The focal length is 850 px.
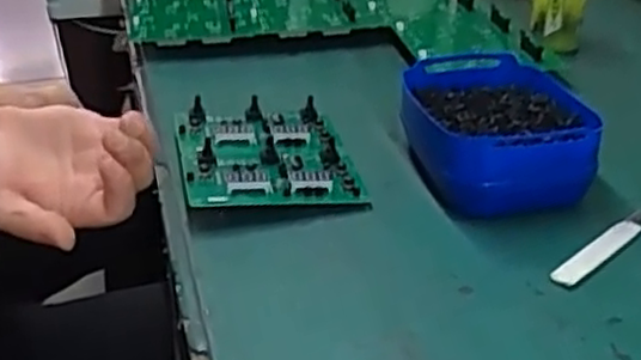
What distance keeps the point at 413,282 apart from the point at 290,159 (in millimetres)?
213

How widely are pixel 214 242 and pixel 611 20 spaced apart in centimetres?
71.1

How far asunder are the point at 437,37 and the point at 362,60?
0.109m

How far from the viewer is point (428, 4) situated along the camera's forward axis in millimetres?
1254

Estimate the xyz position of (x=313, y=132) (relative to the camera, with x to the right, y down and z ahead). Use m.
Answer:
(-0.007, -0.050, 0.880)

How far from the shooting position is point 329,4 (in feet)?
3.995

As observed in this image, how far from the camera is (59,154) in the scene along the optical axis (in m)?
0.505

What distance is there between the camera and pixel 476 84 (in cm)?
88.8

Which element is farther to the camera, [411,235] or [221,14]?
[221,14]

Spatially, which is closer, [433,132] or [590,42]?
[433,132]

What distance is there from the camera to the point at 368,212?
77.5 centimetres

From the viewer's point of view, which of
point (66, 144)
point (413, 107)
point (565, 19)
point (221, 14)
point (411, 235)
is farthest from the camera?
point (221, 14)

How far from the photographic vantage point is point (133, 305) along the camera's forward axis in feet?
2.639

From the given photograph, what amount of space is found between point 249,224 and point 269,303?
0.391 feet

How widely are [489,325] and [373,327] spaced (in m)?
0.088

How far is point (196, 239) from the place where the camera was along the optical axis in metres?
0.734

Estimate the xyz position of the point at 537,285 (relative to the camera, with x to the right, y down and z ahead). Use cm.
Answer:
(17.2, 8.3, 67.6)

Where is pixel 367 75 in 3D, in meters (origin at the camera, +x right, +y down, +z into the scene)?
(0.058, -0.128, 1.051)

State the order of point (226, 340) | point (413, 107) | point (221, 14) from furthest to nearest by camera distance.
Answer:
point (221, 14)
point (413, 107)
point (226, 340)

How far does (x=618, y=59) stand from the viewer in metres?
1.106

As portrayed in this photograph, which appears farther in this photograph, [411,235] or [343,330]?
[411,235]

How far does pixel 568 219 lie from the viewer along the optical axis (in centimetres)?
75.3

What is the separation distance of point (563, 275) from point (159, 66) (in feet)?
2.070
